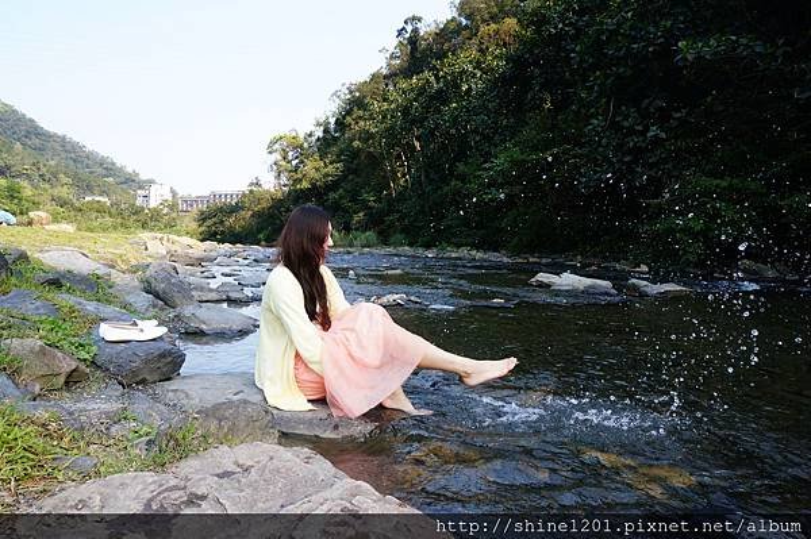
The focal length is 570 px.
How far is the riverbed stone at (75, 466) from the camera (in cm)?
234.6
